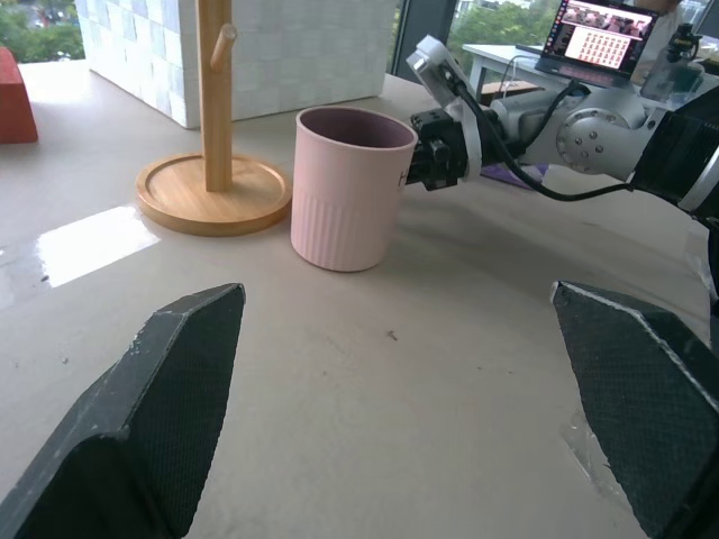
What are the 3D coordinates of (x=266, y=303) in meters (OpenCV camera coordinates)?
(-0.058, 0.020, 0.278)

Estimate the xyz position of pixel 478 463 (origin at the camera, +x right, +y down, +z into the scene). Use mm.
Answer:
(57, 93, 212)

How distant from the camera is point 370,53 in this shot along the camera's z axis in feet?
1.997

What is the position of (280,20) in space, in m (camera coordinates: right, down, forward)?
(-0.087, -0.274, 0.479)

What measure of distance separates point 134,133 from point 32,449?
0.362m

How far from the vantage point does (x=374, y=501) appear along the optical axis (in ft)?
0.617

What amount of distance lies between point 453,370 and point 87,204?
0.293 m

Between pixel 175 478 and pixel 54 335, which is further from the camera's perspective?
pixel 54 335

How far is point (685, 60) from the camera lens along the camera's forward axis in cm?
109.3

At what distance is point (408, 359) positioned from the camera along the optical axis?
0.258m

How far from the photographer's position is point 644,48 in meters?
1.199

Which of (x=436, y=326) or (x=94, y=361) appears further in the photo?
(x=436, y=326)

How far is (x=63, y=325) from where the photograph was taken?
0.236 meters

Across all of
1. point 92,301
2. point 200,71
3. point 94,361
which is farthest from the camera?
point 200,71

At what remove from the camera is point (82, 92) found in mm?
524

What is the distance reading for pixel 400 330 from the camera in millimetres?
278

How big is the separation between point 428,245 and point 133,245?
22.2 centimetres

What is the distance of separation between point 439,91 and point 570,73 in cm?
107.0

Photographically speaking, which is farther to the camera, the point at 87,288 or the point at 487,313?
the point at 487,313

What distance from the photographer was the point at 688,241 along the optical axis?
45.0 cm

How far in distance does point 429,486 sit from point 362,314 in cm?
11.5

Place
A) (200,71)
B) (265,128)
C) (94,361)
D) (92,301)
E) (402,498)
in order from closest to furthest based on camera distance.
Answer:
(402,498), (94,361), (92,301), (200,71), (265,128)

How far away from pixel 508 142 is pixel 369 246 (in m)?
0.151
